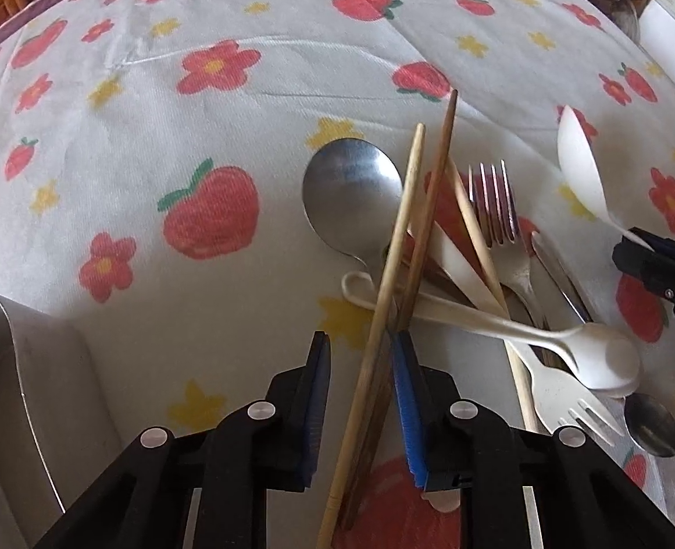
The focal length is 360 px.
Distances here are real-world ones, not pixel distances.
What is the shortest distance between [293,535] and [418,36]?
0.294 meters

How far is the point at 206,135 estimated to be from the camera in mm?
172

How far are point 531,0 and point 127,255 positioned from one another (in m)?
0.405

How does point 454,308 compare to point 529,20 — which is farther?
point 529,20

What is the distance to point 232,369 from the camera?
138 millimetres

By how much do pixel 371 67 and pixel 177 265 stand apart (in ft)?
0.518

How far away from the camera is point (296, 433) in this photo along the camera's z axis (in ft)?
0.256

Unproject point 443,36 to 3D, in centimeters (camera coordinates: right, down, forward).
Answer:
(7.3, -16.8, 20.5)

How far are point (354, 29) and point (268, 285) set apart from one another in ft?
0.601

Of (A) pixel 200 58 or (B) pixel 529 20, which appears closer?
(A) pixel 200 58

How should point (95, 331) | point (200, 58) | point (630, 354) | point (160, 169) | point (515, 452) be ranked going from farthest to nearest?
1. point (200, 58)
2. point (160, 169)
3. point (95, 331)
4. point (630, 354)
5. point (515, 452)

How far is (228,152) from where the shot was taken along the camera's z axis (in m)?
0.169

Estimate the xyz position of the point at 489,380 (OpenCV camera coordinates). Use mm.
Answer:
(64, 46, 138)

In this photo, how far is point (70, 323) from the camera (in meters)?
0.140

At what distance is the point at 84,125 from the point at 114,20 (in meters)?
0.145

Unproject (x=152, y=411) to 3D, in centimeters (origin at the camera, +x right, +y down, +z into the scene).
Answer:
(-8.0, 5.9, 13.0)

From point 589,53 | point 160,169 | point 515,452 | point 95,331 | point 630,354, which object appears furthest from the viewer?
point 589,53

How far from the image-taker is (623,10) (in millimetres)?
801

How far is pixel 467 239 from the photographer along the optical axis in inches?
6.11

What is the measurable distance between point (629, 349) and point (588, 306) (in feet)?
0.122

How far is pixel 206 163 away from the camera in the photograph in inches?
6.55

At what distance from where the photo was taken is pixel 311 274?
0.494ft
